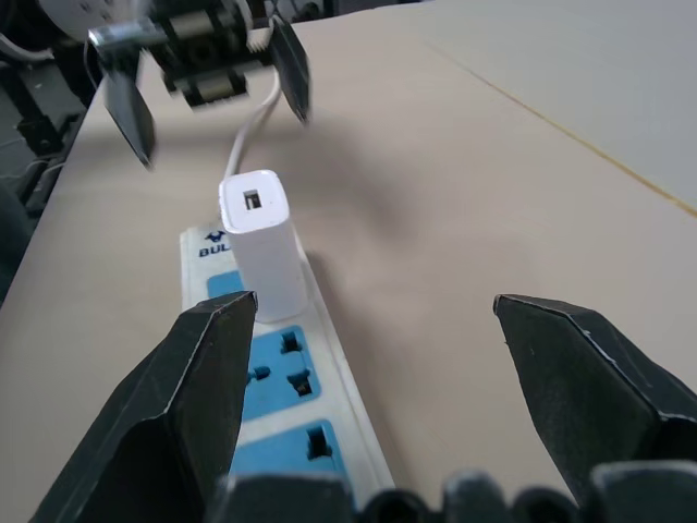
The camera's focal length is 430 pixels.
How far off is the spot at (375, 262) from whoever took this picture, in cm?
23.6
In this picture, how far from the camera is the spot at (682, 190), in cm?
25.6
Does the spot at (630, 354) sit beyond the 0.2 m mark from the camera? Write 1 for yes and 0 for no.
0
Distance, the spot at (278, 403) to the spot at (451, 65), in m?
0.407
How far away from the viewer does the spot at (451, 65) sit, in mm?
441
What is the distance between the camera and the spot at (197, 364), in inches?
2.6
